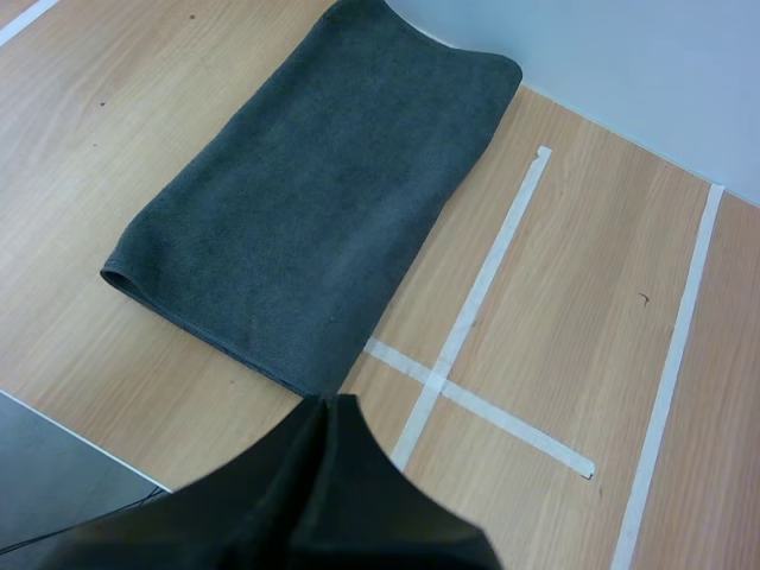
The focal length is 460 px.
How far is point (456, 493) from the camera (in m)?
0.308
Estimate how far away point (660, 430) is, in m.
0.344
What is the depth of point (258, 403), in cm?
31.0
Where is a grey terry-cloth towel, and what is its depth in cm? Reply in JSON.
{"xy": [276, 249], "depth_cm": 33.5}
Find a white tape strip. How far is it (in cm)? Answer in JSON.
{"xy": [647, 460], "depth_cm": 33.4}
